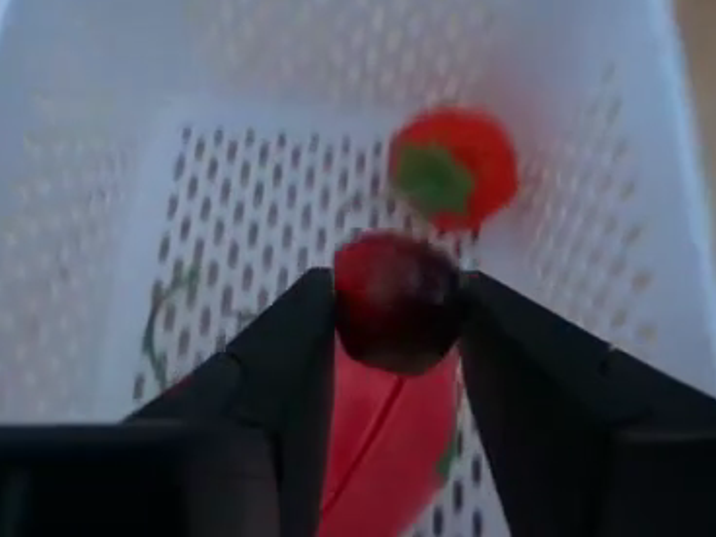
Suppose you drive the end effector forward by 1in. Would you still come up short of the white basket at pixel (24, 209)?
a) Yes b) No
a) Yes

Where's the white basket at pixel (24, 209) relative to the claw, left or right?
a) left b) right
a) left

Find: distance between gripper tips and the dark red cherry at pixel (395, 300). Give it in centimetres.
1.1cm

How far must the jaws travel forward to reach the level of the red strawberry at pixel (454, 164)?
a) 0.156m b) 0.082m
b) 0.082m

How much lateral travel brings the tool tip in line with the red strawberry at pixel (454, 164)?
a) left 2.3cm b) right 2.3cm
b) right 2.3cm

